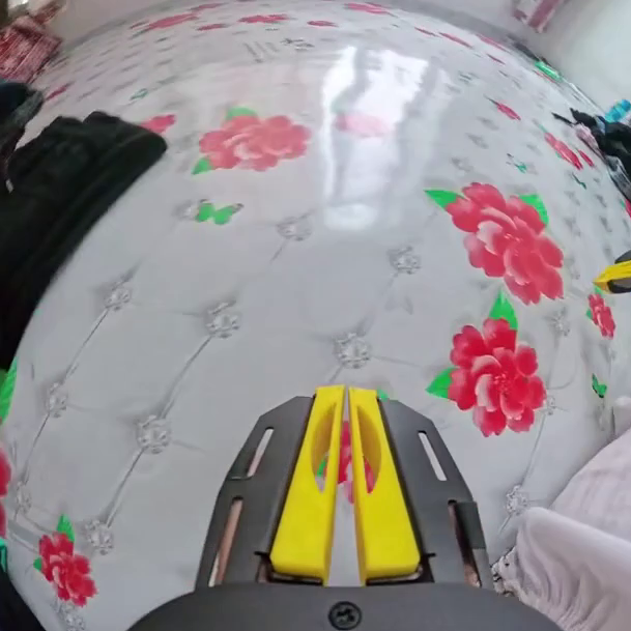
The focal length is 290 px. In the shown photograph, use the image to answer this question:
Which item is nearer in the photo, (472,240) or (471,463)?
(471,463)

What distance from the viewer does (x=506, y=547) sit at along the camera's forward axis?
0.658 ft

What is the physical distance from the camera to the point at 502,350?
0.295m

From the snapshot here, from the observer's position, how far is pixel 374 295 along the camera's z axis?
305 millimetres

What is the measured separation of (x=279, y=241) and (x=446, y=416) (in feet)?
0.836

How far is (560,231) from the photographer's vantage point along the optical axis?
0.402 m

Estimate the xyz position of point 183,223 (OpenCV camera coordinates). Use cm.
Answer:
(-15.3, -11.3, 32.6)

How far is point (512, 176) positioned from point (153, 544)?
738 mm

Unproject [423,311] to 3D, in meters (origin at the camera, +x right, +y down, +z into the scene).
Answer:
(0.115, -0.008, 0.304)

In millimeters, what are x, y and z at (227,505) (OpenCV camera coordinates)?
(-25, 49, 65)

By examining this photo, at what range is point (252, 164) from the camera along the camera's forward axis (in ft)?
1.221

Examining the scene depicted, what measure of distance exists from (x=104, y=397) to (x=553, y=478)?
1.670ft

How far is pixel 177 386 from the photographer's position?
0.252 metres

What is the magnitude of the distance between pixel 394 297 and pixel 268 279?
0.433 ft

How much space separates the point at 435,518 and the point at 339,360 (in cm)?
21.8

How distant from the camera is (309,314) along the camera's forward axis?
0.290 metres

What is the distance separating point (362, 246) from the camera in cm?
33.0

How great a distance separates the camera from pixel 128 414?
238mm

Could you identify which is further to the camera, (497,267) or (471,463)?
(497,267)

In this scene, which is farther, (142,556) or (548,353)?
(548,353)

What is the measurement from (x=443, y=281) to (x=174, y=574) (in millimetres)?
418
